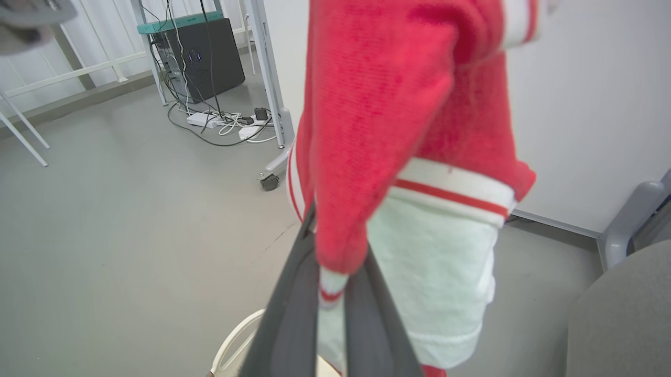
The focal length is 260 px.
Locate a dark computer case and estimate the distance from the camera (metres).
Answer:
(202, 55), 1.653 metres

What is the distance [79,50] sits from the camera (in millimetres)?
1857

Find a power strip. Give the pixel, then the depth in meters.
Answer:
(209,121), 1.452 meters

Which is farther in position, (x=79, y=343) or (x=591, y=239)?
(x=591, y=239)

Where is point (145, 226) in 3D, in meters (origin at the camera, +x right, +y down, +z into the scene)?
(-0.622, 0.136, 0.835)

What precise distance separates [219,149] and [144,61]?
1.811m

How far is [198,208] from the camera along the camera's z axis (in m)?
0.888

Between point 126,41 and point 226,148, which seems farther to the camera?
point 126,41

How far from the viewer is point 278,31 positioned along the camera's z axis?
0.749 m

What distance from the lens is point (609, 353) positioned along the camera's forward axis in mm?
266

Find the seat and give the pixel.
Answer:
[619, 314]

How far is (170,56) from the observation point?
149.9 centimetres

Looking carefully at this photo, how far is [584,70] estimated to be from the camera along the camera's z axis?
43.7 centimetres

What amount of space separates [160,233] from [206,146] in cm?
55.7

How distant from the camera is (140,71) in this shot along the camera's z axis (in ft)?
7.390

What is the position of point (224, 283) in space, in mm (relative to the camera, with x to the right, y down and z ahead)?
(-277, 248, 650)

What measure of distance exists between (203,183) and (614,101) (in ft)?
3.864

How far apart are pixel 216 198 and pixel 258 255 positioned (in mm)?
336

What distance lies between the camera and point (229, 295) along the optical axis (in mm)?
620

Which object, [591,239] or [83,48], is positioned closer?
[591,239]
